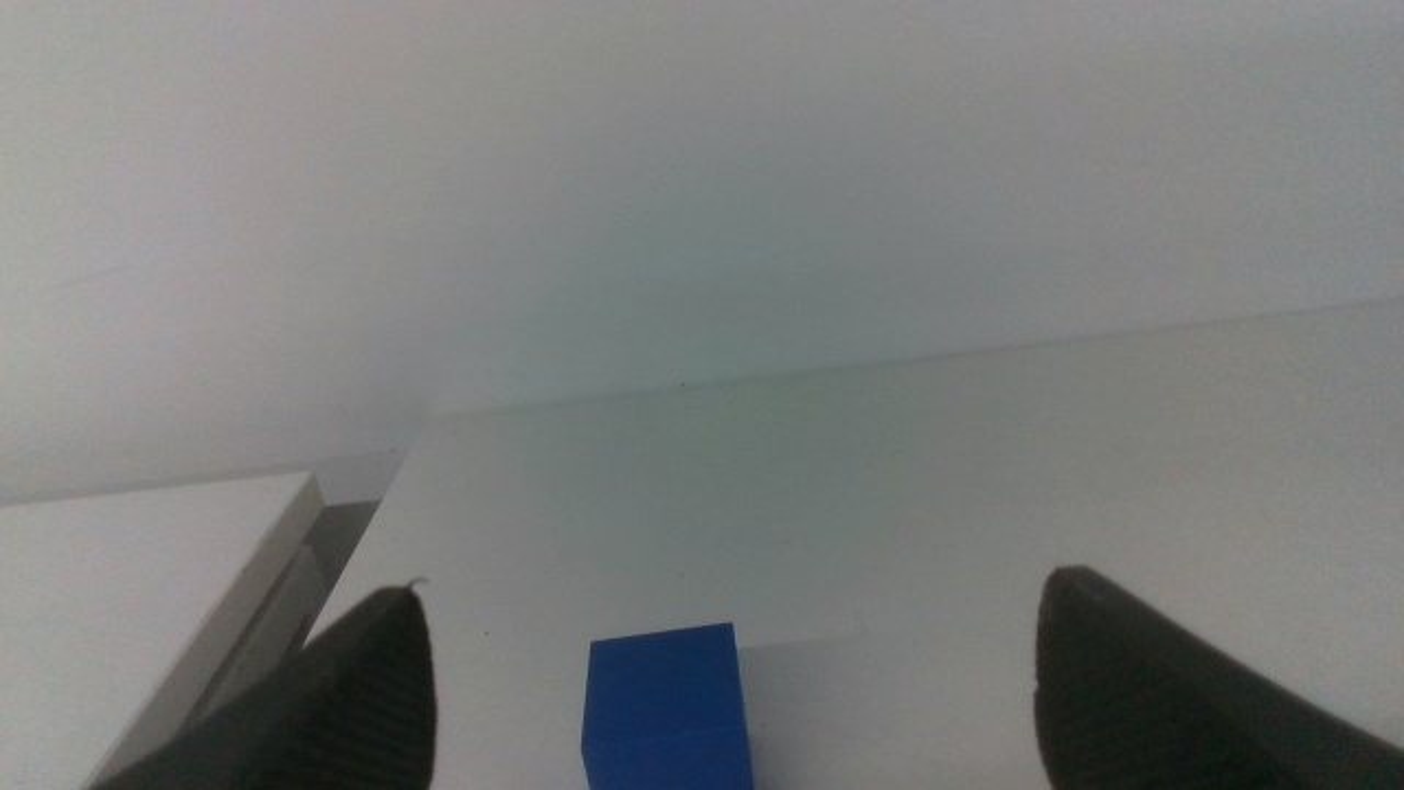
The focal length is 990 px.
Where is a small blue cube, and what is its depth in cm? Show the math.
Position in the image: (667, 707)
Edge pixels: (584, 706), (744, 706)
Size in pixels = 744 − 584 = 160 px
Physical size ≈ 5.1 cm
Distance from the camera = focal length × physical size / size in pixels = 990 × 5.1 / 160 = 31.6 cm
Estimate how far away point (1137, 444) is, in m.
0.514
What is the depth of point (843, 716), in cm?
37.0
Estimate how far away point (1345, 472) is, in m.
0.465
